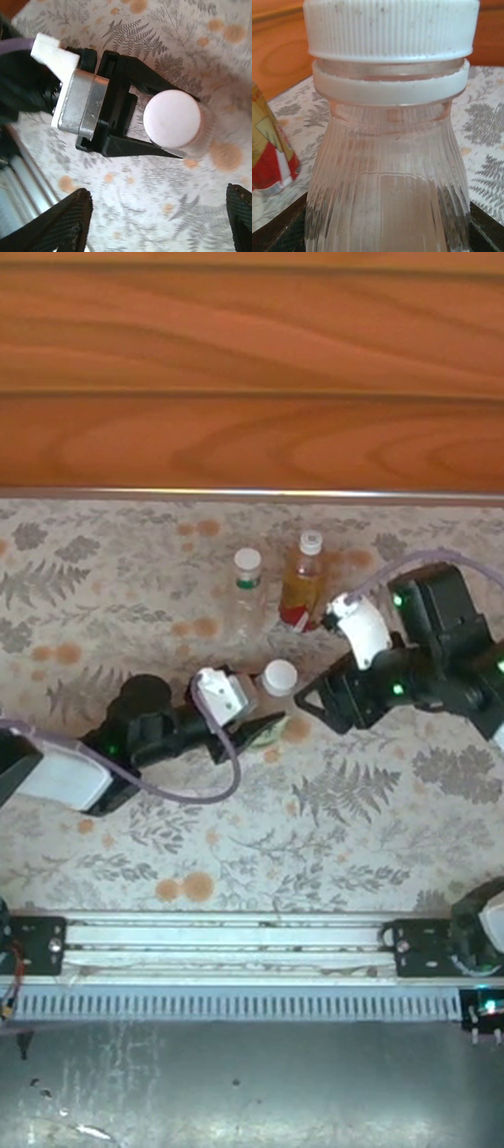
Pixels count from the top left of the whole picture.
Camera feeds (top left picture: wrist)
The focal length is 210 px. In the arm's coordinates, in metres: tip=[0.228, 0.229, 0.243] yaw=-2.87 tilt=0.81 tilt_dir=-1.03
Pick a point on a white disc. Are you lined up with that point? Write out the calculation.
White disc: pixel (172, 118)
Going straight down, the gripper lands at: (199, 192)
Gap right in the image ≈ 0.003 m
Gap up in the image ≈ 0.048 m
Image right, in the arm's axes = (cos(yaw), sin(yaw)) = (cos(-2.87), sin(-2.87)) = (-0.963, -0.268)
Image up, in the arm's axes = (-sin(yaw), cos(yaw)) = (0.268, -0.963)
Move = gap right × image right + gap up × image up = 0.003 × (-0.963, -0.268) + 0.048 × (0.268, -0.963) = (0.010, -0.047) m
Goal = tip + move = (0.228, 0.229) + (0.010, -0.047) = (0.238, 0.182) m
Length of the move = √(0.010² + (-0.047)²) = 0.048 m
Lined up (within 0.02 m)? 0.048 ≥ 0.02, so no
